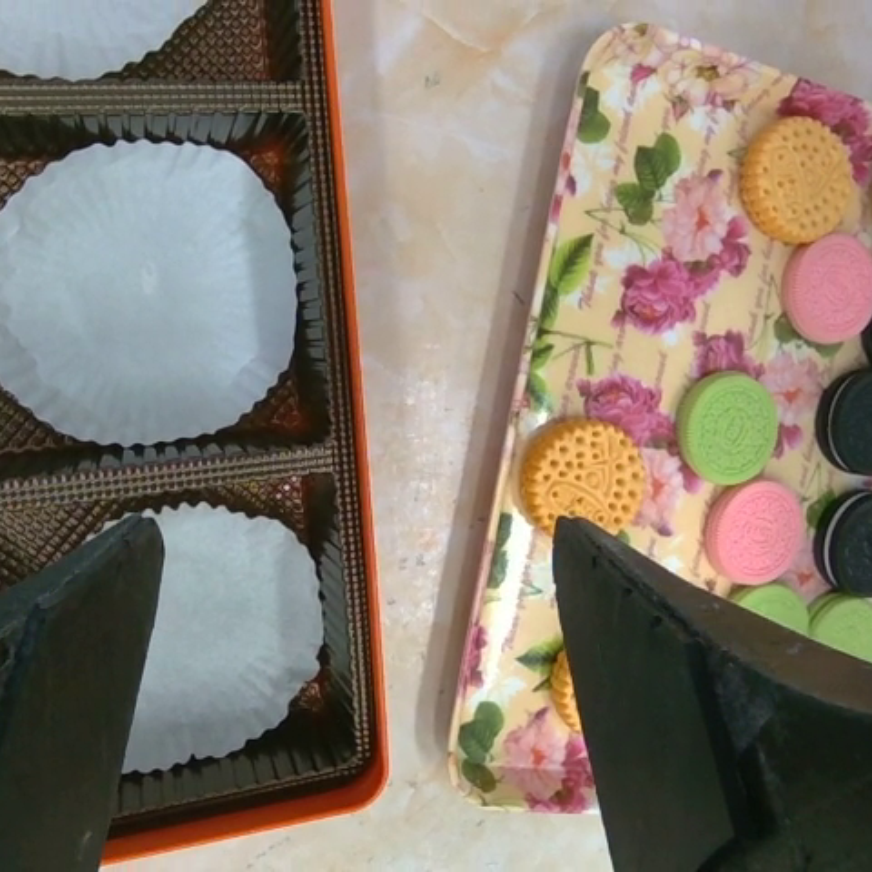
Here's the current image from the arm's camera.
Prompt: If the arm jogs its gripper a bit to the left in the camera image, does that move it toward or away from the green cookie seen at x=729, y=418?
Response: Away from

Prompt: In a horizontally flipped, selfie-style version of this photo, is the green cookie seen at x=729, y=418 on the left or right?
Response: Left

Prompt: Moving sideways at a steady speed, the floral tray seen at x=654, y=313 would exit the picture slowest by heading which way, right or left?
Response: Left

